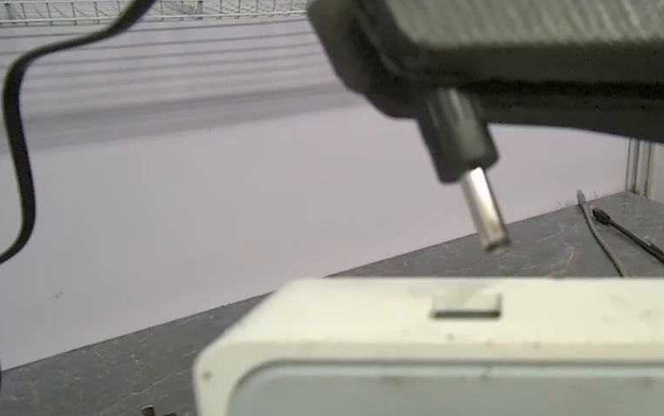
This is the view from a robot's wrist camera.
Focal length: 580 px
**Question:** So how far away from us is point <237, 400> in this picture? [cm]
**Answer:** I'd estimate 6.7cm.

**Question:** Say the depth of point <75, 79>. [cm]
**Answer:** Close to 60.1cm.

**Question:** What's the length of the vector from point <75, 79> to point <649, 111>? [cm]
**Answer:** About 58.4cm apart.

